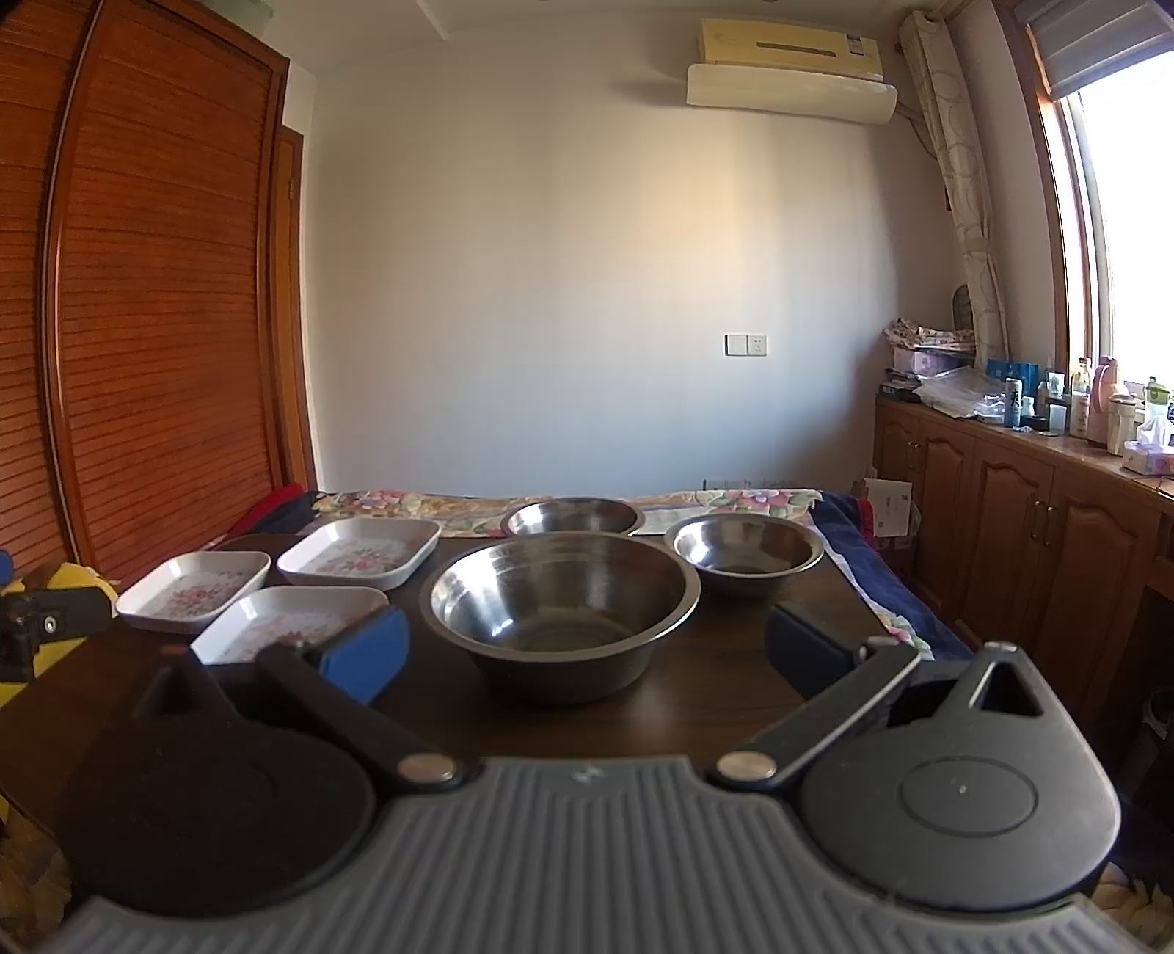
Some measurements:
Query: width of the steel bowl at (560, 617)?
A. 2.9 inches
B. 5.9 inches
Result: B. 5.9 inches
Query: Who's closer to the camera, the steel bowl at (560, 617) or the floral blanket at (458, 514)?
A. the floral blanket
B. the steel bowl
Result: B. the steel bowl
